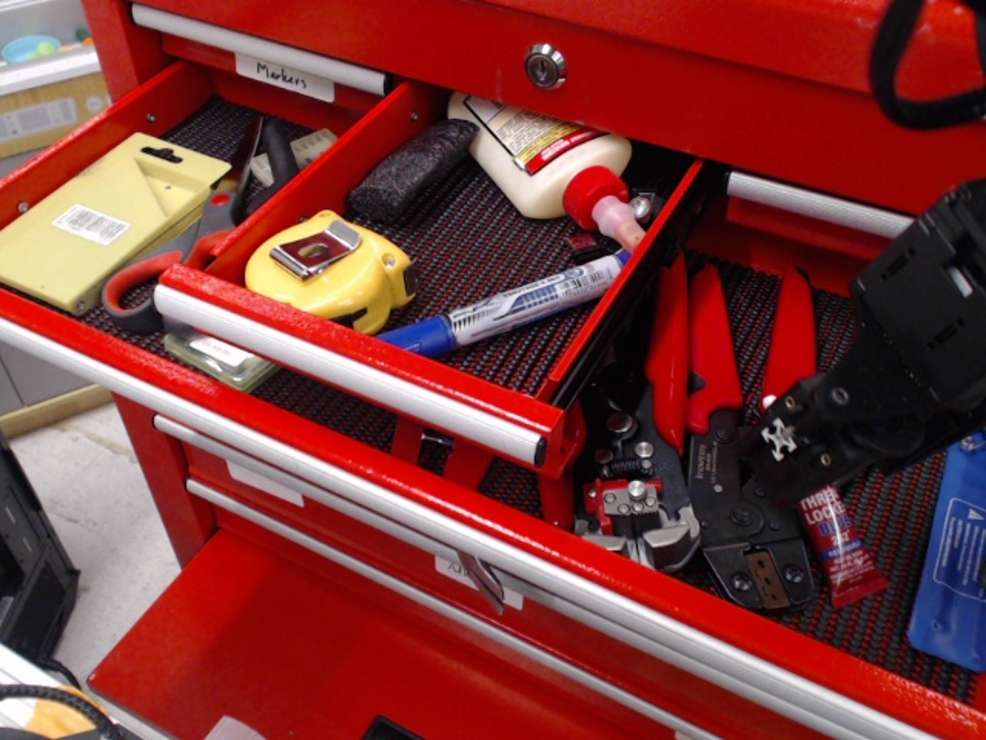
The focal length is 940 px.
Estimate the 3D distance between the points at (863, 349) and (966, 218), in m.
0.045
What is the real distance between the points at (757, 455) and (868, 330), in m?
0.059
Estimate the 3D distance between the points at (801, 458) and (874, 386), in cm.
3.2
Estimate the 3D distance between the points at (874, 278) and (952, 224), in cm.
3.1
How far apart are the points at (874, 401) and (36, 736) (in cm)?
25.0
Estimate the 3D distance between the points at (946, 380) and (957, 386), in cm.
0.4
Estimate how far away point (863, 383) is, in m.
0.264
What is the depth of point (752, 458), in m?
0.315
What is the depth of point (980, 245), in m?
0.246
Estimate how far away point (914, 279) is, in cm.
26.6
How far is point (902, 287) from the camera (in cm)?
27.0
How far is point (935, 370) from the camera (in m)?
0.266
